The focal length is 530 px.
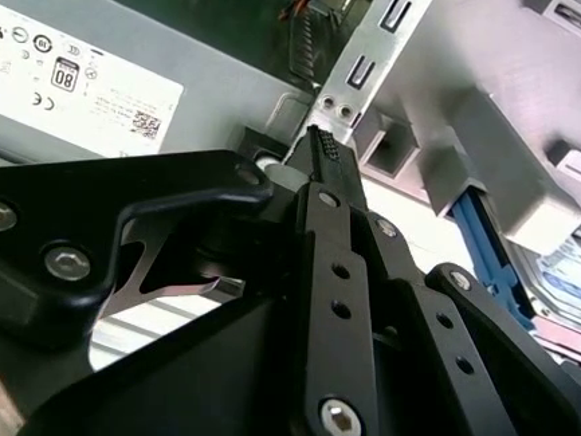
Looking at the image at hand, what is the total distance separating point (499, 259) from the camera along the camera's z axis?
30.0cm

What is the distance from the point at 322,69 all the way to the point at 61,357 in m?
0.18

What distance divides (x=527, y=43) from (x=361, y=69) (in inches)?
8.31

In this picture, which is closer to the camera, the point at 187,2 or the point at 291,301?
the point at 291,301

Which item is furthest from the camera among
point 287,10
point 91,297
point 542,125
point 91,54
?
point 542,125

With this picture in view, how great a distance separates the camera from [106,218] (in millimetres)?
85

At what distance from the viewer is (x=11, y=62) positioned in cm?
19.3

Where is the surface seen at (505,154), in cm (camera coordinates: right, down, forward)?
(11.5, -3.4, 28.5)

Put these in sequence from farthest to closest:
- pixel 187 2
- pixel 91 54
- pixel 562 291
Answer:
pixel 562 291
pixel 187 2
pixel 91 54

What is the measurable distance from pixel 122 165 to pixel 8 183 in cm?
2.2

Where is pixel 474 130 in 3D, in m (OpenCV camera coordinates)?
(0.115, -0.055, 0.331)

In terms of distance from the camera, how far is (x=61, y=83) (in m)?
0.20

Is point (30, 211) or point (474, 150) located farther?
point (474, 150)

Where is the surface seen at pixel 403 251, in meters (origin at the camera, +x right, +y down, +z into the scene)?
(0.025, 0.007, 0.119)

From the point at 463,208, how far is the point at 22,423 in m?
0.33

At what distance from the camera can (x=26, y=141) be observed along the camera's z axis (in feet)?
0.69

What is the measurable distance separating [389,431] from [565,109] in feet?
1.14

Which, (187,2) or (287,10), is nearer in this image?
(187,2)

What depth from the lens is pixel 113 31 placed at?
186 mm

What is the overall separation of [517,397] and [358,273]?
36 mm

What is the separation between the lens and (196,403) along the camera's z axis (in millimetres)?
66

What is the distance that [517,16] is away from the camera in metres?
0.33

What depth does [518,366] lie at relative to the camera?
9.8cm
